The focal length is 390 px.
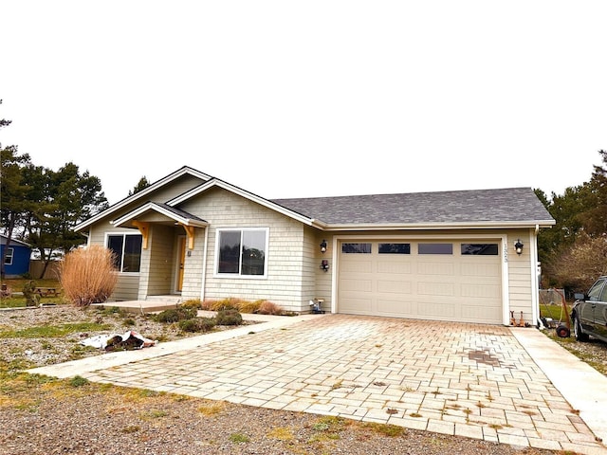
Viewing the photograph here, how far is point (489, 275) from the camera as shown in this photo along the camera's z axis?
10.7 meters

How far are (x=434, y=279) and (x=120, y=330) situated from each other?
8.14 m

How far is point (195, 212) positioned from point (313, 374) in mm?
9237

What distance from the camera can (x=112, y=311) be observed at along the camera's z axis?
10.4 metres

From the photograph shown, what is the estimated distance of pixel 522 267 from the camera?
408 inches

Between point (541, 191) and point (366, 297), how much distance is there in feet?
78.1

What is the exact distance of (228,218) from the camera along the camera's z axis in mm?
12422

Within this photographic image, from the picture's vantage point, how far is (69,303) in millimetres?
12289

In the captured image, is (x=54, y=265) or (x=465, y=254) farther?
(x=54, y=265)

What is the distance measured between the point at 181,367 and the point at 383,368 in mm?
2565

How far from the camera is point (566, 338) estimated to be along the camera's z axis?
27.4 ft

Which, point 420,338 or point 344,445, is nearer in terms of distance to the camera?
point 344,445

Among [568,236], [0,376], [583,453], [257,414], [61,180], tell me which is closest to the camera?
[583,453]

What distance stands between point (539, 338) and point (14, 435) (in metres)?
8.86

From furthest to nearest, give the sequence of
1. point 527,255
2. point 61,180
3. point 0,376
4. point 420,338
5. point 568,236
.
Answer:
point 61,180
point 568,236
point 527,255
point 420,338
point 0,376

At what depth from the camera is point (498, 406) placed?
3633 millimetres

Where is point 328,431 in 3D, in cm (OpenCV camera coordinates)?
(19, 153, 292)

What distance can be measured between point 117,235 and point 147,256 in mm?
2270

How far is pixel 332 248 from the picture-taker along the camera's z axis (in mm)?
12336

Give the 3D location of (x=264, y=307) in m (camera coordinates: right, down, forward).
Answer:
(-1.13, 2.29, 11.19)

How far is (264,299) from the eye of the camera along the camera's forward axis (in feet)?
38.4

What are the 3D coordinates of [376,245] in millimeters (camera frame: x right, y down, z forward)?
(2218, 565, 11953)

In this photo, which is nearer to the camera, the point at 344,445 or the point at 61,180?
the point at 344,445
